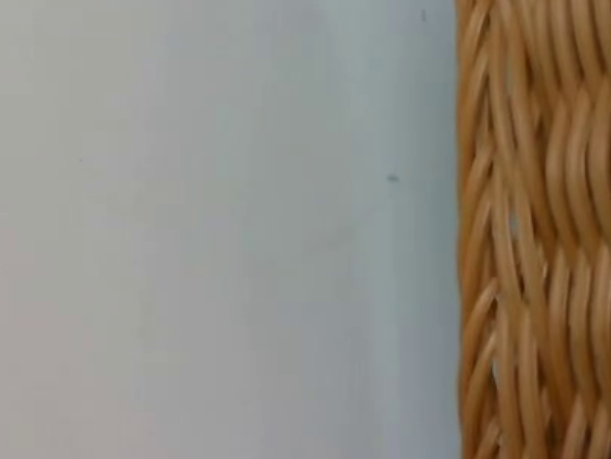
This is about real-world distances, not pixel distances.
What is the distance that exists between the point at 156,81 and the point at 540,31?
20.1 cm

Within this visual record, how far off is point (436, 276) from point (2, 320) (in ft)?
0.564

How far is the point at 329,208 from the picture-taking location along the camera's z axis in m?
0.350

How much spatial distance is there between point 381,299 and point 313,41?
0.336 ft

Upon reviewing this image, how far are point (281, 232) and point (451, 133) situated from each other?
103 mm

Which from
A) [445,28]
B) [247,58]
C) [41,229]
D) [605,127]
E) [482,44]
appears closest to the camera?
[605,127]

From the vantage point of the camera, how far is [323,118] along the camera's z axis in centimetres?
35.6

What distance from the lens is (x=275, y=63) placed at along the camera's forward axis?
1.139 feet

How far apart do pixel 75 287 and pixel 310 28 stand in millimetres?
138

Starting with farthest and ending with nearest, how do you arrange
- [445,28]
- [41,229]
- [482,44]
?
[445,28]
[41,229]
[482,44]

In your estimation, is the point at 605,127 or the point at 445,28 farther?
the point at 445,28

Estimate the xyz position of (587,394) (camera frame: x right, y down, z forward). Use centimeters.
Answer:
(4.0, 2.4, 13.1)

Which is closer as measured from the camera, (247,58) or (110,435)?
(110,435)

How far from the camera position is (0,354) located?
0.894 feet

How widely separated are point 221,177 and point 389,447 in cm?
11.7

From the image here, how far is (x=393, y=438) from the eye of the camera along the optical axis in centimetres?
34.8

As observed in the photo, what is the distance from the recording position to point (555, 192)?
0.439 ft

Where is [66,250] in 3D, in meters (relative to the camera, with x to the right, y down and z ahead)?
(-0.071, 0.006, 0.289)

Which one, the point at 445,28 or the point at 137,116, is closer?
the point at 137,116

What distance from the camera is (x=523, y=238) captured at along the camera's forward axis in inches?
5.53

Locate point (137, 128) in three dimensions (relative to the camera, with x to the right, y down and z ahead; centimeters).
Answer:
(-5.4, -3.3, 31.0)

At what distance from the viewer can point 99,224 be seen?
296mm

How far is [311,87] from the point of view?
355 mm
